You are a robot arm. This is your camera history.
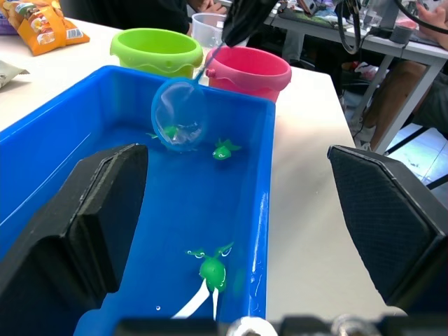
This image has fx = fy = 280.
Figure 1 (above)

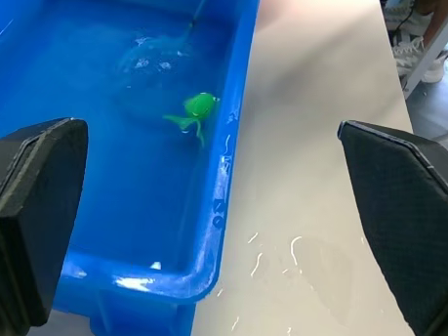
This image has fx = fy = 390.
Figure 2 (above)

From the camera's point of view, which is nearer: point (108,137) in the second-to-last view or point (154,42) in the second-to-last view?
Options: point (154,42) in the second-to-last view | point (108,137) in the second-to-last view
point (108,137) in the second-to-last view
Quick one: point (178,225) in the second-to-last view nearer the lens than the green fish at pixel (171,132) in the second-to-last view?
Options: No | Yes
Yes
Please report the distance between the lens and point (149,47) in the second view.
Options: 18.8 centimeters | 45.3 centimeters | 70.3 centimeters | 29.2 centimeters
29.2 centimeters
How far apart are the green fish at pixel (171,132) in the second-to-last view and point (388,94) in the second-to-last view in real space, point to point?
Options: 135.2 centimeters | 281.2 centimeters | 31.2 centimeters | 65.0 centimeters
135.2 centimeters
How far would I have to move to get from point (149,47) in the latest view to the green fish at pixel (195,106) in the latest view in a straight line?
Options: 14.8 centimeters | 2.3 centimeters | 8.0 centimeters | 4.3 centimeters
8.0 centimeters
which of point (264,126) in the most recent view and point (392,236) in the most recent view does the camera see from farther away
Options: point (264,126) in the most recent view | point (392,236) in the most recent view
point (264,126) in the most recent view
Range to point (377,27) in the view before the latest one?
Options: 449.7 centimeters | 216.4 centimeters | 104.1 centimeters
104.1 centimeters
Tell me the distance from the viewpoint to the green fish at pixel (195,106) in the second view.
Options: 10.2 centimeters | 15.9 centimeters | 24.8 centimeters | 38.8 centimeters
24.8 centimeters
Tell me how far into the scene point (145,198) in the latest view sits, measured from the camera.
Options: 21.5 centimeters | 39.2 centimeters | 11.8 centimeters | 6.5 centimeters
21.5 centimeters
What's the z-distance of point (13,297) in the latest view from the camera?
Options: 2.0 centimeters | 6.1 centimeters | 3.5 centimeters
6.1 centimeters
